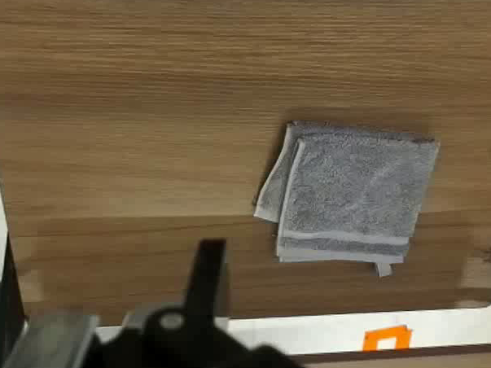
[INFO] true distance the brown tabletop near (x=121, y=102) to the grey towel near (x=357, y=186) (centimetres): 28.7
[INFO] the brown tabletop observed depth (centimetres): 63.3
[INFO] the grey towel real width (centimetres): 20.1
